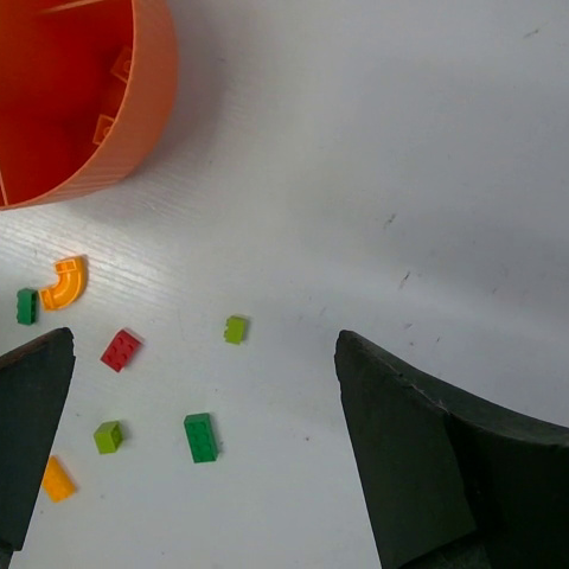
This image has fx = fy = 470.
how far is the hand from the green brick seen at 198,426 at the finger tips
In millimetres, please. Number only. 180
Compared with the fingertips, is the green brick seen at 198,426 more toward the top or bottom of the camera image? Bottom
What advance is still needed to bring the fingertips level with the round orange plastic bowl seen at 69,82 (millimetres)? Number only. 133
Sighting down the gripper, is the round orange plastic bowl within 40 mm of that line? No
